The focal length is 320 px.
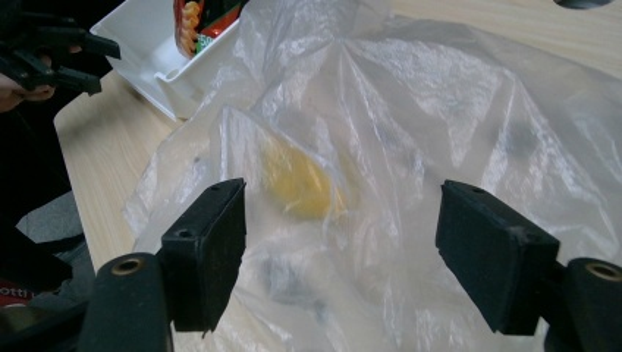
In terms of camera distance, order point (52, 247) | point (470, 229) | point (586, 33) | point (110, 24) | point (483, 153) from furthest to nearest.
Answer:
point (52, 247), point (110, 24), point (586, 33), point (483, 153), point (470, 229)

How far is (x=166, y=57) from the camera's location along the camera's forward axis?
522 mm

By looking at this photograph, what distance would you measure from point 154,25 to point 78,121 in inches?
7.89

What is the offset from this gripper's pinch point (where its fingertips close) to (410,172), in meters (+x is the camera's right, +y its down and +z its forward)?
(0.054, -0.009, 0.088)

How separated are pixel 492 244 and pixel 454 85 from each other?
14.8cm

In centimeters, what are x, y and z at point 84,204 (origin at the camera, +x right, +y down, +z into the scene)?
(-27.3, 3.5, 38.2)

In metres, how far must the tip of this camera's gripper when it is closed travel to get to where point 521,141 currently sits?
0.127

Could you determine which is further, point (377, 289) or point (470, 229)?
point (377, 289)

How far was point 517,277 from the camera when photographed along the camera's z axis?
6.7 cm

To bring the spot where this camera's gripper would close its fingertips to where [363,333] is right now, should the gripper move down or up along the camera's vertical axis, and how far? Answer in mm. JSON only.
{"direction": "down", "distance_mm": 94}

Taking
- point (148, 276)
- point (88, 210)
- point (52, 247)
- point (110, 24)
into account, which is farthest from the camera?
point (52, 247)

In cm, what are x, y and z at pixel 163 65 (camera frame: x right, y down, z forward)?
(-23.7, -17.8, 51.2)

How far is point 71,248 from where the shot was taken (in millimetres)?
1302

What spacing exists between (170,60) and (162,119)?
0.461ft

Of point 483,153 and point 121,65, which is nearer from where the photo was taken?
point 483,153

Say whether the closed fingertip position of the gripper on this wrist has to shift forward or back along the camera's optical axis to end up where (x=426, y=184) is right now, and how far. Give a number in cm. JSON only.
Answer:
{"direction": "forward", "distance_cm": 8.6}

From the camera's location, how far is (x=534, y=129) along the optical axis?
172 mm

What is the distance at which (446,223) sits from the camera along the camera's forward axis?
0.093m

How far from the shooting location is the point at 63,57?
43.8 centimetres

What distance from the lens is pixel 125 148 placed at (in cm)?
42.0

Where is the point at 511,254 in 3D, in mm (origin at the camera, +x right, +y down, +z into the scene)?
(42, 17, 67)

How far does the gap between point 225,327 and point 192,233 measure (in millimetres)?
196

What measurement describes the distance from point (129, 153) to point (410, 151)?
36.3 centimetres

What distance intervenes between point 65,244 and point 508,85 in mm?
1602

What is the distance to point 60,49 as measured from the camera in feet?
1.384

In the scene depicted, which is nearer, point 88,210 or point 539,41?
point 539,41

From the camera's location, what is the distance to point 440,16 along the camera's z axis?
13.30 inches
